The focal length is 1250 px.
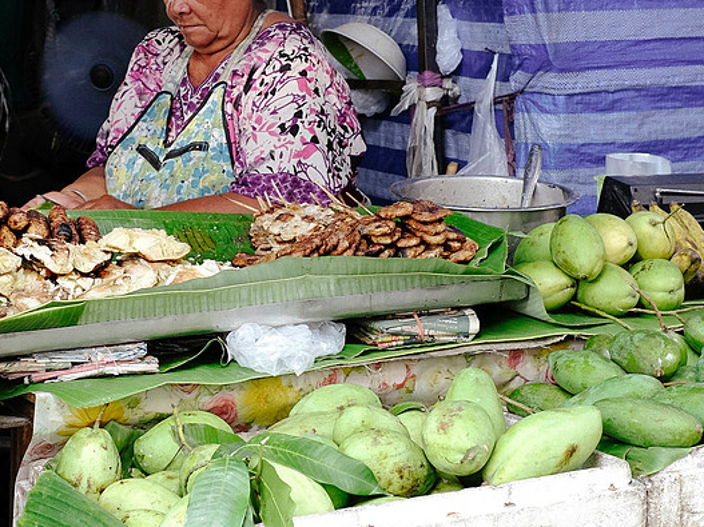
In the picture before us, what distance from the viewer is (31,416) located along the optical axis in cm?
240

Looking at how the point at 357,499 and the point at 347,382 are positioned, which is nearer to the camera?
the point at 357,499

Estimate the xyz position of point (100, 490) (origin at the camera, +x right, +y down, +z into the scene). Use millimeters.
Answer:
(-402, 364, 1985)

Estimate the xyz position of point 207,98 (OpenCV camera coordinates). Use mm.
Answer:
(-438, -503, 3755)

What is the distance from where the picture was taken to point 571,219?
2.78 metres

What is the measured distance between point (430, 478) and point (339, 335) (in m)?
0.55

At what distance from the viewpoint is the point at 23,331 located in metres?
2.26

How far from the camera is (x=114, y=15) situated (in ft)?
18.5

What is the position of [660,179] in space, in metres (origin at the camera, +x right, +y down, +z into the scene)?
(0.79, -0.22, 3.27)

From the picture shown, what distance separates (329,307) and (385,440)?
0.56 m

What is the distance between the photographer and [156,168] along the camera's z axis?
380 cm

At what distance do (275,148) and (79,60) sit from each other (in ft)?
8.12

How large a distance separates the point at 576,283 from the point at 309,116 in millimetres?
1059

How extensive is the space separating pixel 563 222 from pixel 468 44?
1.49 m

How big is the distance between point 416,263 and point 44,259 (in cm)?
76

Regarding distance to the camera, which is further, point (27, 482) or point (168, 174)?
point (168, 174)

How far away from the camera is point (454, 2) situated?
415 cm

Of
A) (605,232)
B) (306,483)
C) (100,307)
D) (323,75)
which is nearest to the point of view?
(306,483)

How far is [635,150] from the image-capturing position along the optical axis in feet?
12.9

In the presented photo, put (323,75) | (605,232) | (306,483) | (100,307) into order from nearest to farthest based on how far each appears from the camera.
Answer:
1. (306,483)
2. (100,307)
3. (605,232)
4. (323,75)

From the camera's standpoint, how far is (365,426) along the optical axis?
2.04 m

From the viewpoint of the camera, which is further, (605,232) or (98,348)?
(605,232)

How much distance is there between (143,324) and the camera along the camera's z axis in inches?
92.8
